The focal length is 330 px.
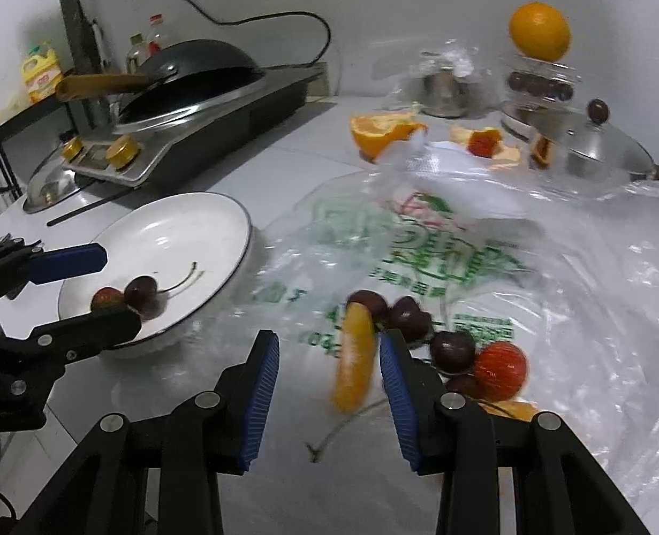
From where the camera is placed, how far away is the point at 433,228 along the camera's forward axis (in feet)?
0.768

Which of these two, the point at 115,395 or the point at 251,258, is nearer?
the point at 115,395

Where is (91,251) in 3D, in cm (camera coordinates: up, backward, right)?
(0.8, -16.3, -14.5)

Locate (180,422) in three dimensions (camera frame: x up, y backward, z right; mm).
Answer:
(-37, -67, -35)

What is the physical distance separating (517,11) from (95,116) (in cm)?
121.0

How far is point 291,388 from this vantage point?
0.182m

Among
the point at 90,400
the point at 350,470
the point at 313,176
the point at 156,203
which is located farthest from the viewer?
the point at 313,176

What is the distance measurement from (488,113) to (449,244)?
1.348 ft

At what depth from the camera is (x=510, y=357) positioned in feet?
0.470

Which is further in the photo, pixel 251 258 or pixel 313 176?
pixel 313 176

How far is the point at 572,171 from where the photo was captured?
259 mm

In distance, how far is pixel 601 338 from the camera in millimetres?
148

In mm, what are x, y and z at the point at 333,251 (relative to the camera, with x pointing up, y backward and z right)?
(12, -251, 3)

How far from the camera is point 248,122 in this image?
42.5 centimetres

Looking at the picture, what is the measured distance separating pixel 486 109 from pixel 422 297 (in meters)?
0.460

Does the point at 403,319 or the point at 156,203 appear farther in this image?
the point at 156,203

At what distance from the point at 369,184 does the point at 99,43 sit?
1.148 metres

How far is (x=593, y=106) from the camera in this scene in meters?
0.235

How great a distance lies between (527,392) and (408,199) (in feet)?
0.479

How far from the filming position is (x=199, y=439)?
62 mm

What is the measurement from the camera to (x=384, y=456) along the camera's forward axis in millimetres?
148

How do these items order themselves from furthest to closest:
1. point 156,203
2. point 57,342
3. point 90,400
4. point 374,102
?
point 374,102, point 156,203, point 90,400, point 57,342

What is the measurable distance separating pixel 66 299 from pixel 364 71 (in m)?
0.625
